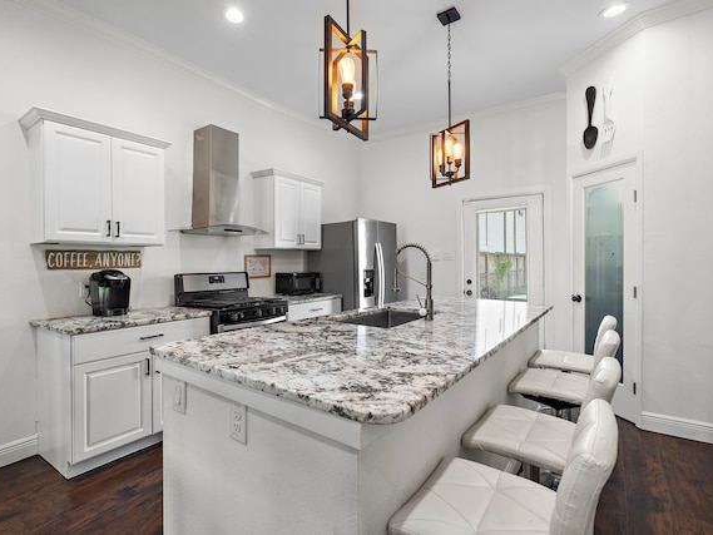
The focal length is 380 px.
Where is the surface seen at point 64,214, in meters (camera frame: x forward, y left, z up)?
(2.37, 1.85, 0.33)

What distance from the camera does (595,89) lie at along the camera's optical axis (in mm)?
3373

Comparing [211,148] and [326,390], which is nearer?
[326,390]

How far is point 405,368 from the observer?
1204 mm

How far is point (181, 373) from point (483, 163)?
4.28 meters

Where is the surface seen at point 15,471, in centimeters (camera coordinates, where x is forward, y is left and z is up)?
(227, 208, -124)

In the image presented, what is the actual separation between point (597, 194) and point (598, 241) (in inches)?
15.9

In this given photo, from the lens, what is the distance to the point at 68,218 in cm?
238

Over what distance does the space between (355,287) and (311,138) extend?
2.01 m

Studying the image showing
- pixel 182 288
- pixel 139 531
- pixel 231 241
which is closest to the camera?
pixel 139 531

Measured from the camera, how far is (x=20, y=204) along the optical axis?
2.42 m

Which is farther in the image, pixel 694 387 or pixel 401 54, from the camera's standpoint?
pixel 401 54

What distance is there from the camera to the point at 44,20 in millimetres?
2523

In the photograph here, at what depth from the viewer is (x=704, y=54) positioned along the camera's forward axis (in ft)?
8.97

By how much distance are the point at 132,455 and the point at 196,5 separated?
10.1ft

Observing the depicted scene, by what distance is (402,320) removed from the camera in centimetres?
253

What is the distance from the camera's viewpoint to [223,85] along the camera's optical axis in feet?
12.2

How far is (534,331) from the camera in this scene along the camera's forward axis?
288 cm

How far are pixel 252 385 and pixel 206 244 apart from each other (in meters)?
2.81

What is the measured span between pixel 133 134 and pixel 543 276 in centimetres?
413

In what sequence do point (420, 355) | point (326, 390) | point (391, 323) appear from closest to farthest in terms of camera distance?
point (326, 390), point (420, 355), point (391, 323)

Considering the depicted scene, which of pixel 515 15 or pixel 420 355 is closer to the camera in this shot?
pixel 420 355

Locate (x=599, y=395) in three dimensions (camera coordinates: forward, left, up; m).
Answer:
(1.26, -0.78, -0.41)
